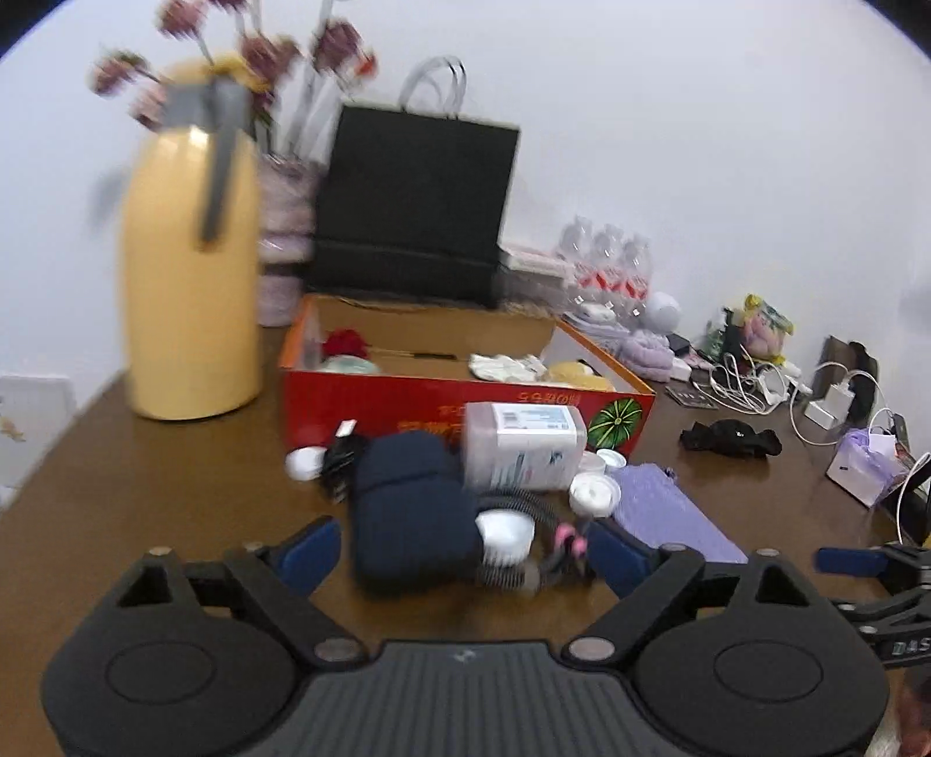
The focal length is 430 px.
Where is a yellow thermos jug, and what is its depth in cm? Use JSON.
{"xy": [187, 280], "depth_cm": 27.1}
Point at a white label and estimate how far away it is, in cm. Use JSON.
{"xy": [524, 446], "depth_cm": 28.5}
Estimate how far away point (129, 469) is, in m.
0.256
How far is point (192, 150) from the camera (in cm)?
22.8
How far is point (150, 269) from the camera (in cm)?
25.4
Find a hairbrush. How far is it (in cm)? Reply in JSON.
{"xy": [512, 568], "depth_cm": 24.1}
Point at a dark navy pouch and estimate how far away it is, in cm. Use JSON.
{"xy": [408, 513], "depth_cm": 24.0}
